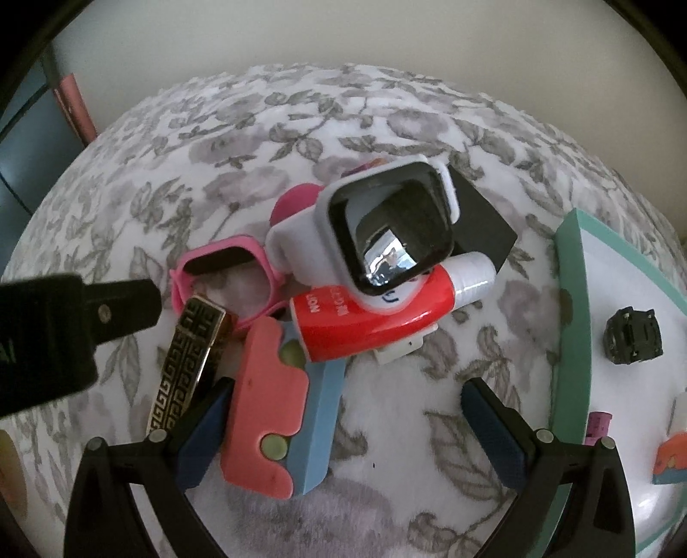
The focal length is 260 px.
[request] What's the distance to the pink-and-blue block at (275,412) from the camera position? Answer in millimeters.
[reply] 85 millimeters
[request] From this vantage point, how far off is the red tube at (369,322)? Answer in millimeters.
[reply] 77 millimeters
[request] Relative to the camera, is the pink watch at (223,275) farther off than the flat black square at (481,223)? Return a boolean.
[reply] true
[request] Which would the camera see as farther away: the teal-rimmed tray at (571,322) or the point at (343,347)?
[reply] the teal-rimmed tray at (571,322)
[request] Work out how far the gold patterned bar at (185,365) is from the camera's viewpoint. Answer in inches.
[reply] 3.5 inches
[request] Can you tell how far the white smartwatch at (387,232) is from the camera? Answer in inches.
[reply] 2.6 inches
